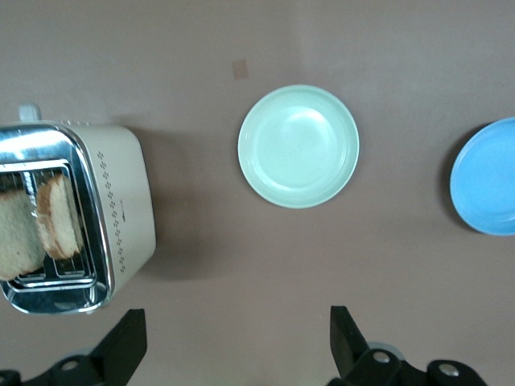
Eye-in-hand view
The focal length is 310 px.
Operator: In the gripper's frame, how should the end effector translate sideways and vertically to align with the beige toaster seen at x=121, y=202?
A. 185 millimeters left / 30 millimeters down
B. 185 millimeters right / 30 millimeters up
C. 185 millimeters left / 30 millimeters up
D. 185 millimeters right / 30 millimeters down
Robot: C. 185 millimeters left / 30 millimeters up
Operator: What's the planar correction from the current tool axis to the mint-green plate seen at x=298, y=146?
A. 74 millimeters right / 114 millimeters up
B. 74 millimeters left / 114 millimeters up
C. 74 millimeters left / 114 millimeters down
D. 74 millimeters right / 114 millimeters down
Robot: A. 74 millimeters right / 114 millimeters up
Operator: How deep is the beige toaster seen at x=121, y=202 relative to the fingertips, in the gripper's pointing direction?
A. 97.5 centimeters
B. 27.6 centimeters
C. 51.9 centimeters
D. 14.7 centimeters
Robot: B. 27.6 centimeters
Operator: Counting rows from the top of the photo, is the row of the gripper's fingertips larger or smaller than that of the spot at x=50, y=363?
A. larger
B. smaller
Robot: B. smaller
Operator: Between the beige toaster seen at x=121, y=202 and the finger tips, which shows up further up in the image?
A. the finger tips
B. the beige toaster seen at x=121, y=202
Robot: B. the beige toaster seen at x=121, y=202
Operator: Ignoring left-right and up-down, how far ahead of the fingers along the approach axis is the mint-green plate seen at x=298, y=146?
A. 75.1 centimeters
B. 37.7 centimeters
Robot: B. 37.7 centimeters
